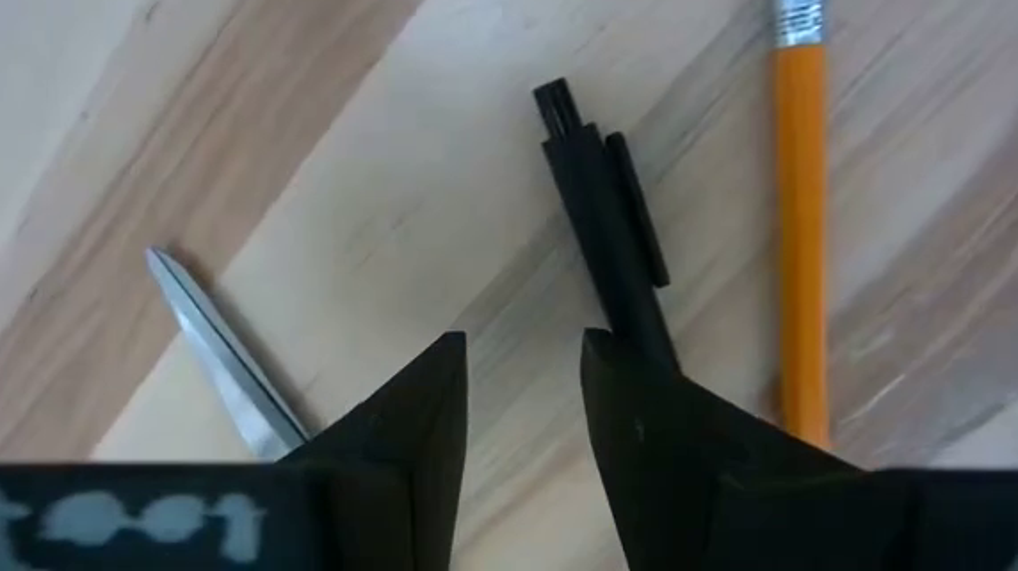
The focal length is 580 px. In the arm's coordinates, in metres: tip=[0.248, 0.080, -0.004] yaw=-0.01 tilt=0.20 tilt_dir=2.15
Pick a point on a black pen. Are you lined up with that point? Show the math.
Black pen: pixel (607, 223)
Going straight down, the gripper lands at: (531, 351)
Error right in the picture ≈ 0.014 m
Error up in the picture ≈ 0.026 m
Picture right, in the arm's axes = (cos(yaw), sin(yaw)) = (cos(-0.01), sin(-0.01)) = (1.000, -0.010)
Picture up, in the arm's axes = (-sin(yaw), cos(yaw)) = (0.010, 1.000)
Move = error right * picture right + error up * picture up = 0.014 * (1.000, -0.010) + 0.026 * (0.010, 1.000) = (0.014, 0.026) m
Goal = tip + move = (0.248, 0.080) + (0.014, 0.026) = (0.262, 0.106) m
Length of the move = sqrt(0.014^2 + 0.026^2) = 0.030 m
Lined up (within 0.02 m)? 0.030 >= 0.02, so no
